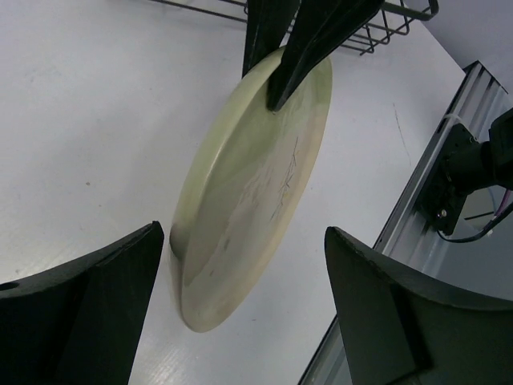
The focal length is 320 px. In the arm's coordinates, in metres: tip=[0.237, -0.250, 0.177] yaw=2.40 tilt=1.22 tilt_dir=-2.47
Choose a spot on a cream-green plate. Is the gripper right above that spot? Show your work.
Cream-green plate: pixel (248, 176)
Where the gripper would land: (214, 245)
Error right in the picture ≈ 0.015 m
Error up in the picture ≈ 0.042 m
Picture right, in the arm's axes = (cos(yaw), sin(yaw)) = (cos(2.40), sin(2.40)) = (-0.737, 0.675)
Picture up, in the arm's axes = (-sin(yaw), cos(yaw)) = (-0.675, -0.737)
Move = error right · picture right + error up · picture up = 0.015 · (-0.737, 0.675) + 0.042 · (-0.675, -0.737) = (-0.039, -0.021) m
Goal = tip + move = (0.237, -0.250) + (-0.039, -0.021) = (0.198, -0.271) m
Length of the move = √((-0.039)² + (-0.021)²) = 0.044 m
Lined up (within 0.02 m)? 0.044 ≥ 0.02, so no
